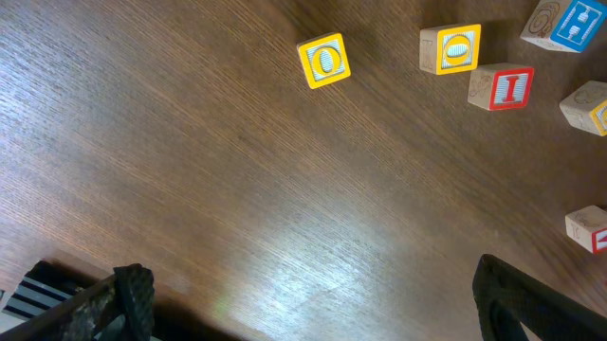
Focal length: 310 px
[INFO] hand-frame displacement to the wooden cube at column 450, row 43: right: 102 mm; up: 59 mm; forward: 159 mm
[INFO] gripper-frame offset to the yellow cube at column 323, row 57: right: 14 mm; up: 50 mm; forward: 153 mm
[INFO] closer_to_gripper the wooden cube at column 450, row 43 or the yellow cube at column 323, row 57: the yellow cube
